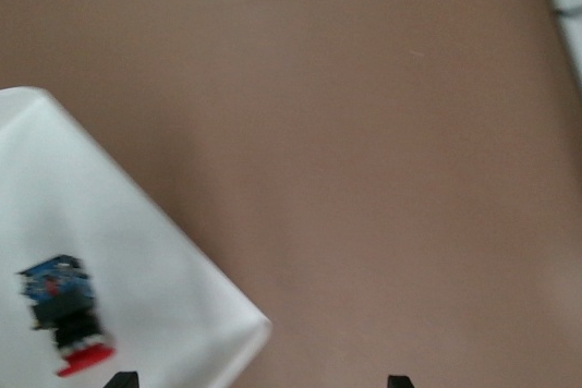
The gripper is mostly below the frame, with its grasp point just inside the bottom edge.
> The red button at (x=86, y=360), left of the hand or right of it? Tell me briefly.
The red button at (x=86, y=360)? left.
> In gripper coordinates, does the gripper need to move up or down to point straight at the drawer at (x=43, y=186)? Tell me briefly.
You'd move up.
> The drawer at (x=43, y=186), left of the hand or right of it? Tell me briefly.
The drawer at (x=43, y=186)? left.
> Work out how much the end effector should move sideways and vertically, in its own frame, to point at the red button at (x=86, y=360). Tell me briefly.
It's 13.8 cm to the left and 4.9 cm down.
